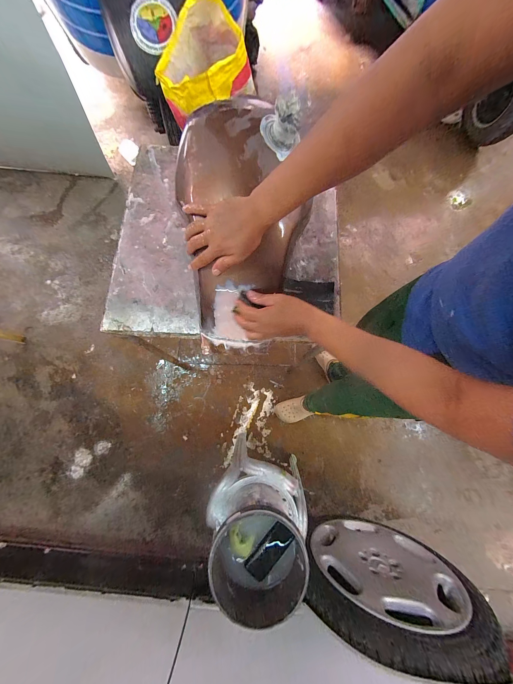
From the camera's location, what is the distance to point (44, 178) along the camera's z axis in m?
1.488

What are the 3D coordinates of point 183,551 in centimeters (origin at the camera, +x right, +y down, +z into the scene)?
(-31.9, 91.4, 102.1)

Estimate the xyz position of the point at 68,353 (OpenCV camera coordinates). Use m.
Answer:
(-1.011, 0.061, 1.261)

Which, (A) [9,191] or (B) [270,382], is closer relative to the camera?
(B) [270,382]

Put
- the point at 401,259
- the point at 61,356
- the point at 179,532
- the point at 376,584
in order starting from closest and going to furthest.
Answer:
the point at 376,584 < the point at 179,532 < the point at 61,356 < the point at 401,259

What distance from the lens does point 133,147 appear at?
151.0 centimetres

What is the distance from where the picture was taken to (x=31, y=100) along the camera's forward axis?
1.161 meters

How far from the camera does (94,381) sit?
1.243 m

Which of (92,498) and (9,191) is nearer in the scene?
(92,498)

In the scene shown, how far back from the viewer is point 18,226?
140.1 cm

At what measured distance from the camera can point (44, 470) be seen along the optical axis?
1.152 metres

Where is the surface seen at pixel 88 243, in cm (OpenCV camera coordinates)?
(-99.3, -58.3, 138.1)

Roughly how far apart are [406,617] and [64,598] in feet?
3.107

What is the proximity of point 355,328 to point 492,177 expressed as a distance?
2.178 m

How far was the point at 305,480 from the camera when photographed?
44.13 inches

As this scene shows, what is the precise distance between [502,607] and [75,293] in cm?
252.2

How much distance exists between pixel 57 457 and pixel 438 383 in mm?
1592

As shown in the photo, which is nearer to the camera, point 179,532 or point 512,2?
point 512,2

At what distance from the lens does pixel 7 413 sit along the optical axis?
3.933 ft

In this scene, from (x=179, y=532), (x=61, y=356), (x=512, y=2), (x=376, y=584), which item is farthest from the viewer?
(x=61, y=356)

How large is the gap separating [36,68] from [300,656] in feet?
7.313

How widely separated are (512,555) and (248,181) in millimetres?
1852

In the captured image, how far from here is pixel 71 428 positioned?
1.194 meters
